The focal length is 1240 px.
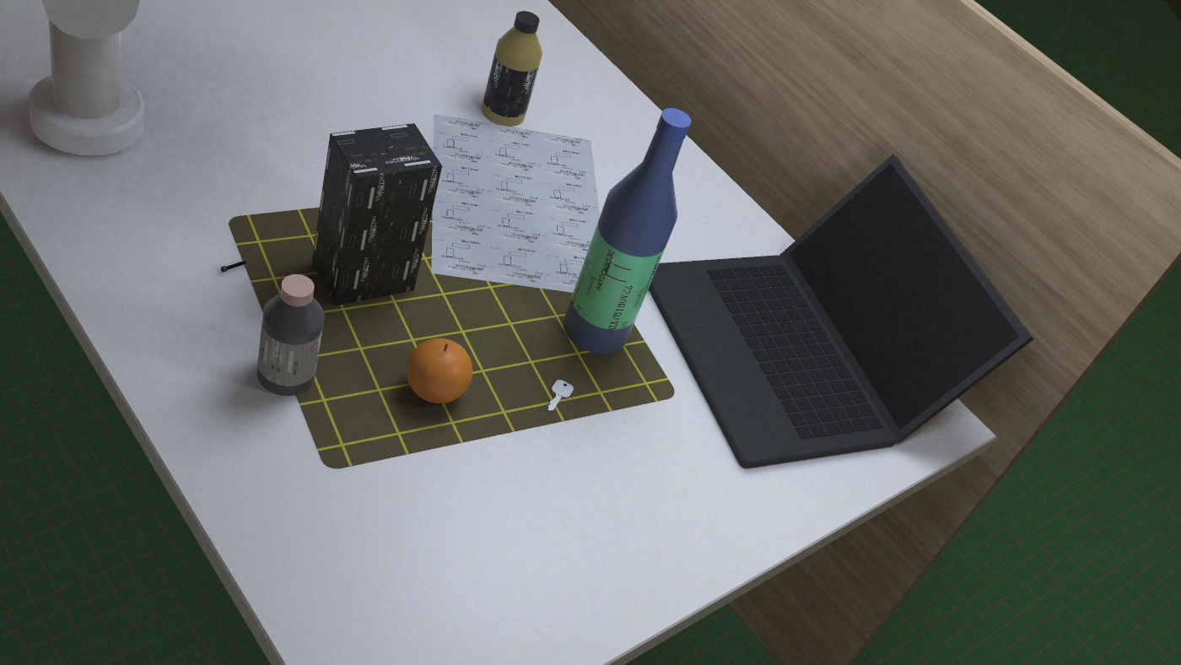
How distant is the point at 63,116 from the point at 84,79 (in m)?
0.058

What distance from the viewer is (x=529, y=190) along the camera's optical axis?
1551 millimetres

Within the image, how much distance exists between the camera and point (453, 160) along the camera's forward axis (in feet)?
5.091

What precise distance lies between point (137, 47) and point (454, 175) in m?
0.426

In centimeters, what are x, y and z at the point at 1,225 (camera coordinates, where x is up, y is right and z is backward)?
(19.6, -108.2, -228.2)

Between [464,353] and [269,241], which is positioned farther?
[269,241]

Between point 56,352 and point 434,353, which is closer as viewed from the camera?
point 434,353

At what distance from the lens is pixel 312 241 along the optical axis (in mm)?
1389

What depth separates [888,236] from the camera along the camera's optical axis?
147.6 centimetres

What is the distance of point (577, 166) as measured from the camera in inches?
63.37

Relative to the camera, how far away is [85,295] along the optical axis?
1253mm

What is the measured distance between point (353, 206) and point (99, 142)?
0.352 m

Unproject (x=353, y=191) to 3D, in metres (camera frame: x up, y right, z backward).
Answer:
(0.139, -0.232, -1.219)

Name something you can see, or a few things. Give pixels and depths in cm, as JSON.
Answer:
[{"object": "key", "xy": [560, 393], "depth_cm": 132.5}]

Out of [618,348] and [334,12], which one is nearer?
[618,348]

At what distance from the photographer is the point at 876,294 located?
1.466 m

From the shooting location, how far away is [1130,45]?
408.3cm

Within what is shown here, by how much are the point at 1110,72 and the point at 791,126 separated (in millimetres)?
2650
